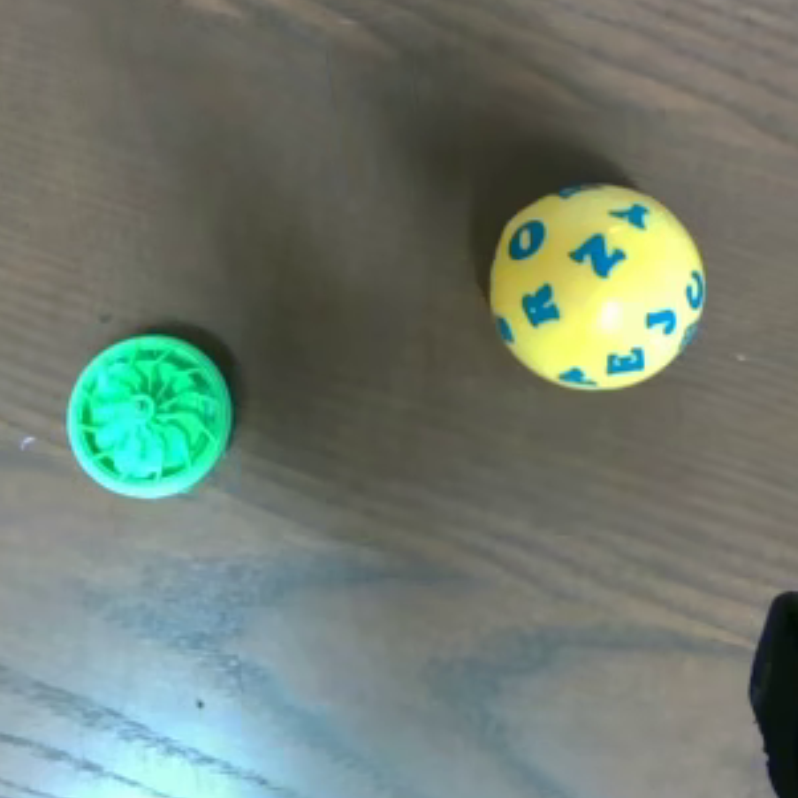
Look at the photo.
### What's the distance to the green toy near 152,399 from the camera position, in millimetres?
About 272mm.

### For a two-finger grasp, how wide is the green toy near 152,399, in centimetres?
I'd say 5.1cm.

